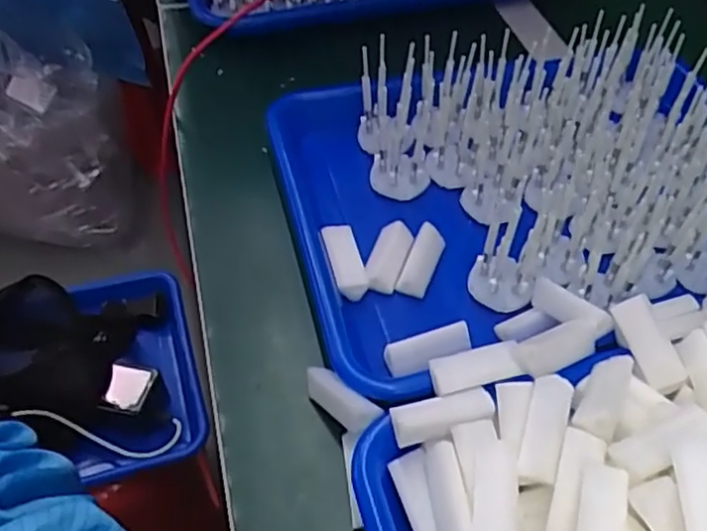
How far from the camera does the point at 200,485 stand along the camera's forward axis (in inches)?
33.66

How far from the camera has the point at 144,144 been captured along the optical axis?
128.6 centimetres

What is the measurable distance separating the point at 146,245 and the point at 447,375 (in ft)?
3.472

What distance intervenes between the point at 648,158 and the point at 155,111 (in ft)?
3.443

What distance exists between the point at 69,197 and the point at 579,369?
1.107 m

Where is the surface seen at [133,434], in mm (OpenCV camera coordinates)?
(-212, 164, 668)

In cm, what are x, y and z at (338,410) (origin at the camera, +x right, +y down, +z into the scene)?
(-0.7, 7.0, 32.4)

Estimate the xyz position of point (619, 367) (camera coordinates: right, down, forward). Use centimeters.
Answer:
(12.9, 4.9, 30.8)

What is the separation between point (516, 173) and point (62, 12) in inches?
36.92

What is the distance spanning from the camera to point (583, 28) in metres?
0.445

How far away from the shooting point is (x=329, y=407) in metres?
0.331

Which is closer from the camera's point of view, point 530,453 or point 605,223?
point 530,453

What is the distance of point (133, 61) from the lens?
1.244m

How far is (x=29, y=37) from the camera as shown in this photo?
44.70 inches

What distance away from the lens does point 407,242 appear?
402 millimetres

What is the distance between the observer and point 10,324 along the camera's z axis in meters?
0.714

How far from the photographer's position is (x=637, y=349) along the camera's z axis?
32.8 cm

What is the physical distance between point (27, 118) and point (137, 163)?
19.6 cm

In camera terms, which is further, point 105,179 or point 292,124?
point 105,179

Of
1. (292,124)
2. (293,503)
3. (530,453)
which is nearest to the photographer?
(530,453)

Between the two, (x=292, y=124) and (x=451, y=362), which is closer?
(x=451, y=362)

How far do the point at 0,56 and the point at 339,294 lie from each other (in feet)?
3.381

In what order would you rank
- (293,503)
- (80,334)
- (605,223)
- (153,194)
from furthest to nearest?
(153,194) > (80,334) > (605,223) > (293,503)
